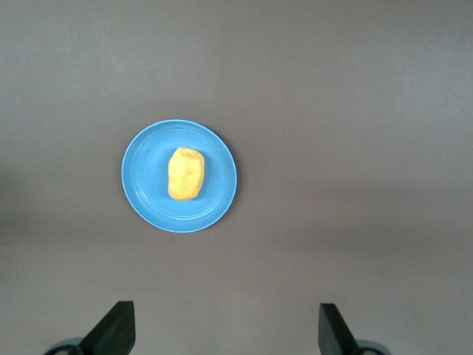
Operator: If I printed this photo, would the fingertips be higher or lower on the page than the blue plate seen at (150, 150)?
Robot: lower
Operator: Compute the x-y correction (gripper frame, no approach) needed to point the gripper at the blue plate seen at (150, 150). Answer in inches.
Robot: 6.3 inches left / 3.7 inches up
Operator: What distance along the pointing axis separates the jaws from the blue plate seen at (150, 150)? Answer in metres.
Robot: 0.398 metres
